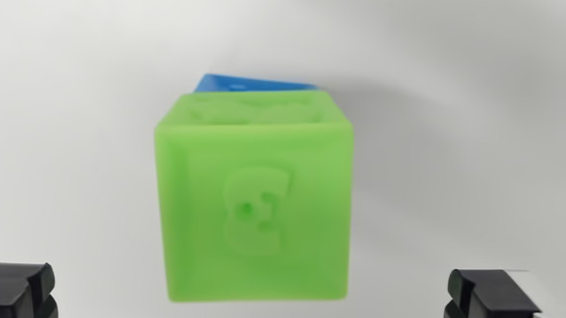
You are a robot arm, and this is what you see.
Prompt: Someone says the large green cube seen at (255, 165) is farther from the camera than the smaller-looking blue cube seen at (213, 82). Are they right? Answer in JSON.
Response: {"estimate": "no"}

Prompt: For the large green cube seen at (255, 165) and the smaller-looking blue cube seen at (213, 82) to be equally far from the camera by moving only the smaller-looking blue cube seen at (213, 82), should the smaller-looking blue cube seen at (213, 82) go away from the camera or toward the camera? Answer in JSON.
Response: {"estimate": "toward the camera"}

